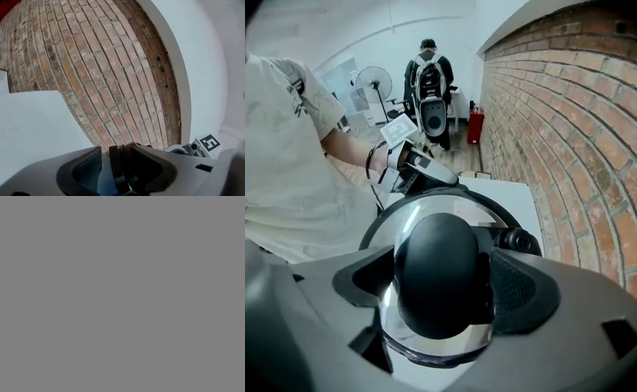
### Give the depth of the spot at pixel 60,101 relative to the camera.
30.9 centimeters

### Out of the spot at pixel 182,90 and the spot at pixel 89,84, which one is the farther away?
the spot at pixel 182,90

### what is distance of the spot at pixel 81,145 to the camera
28.9 centimeters

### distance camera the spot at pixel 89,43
35.6 centimeters

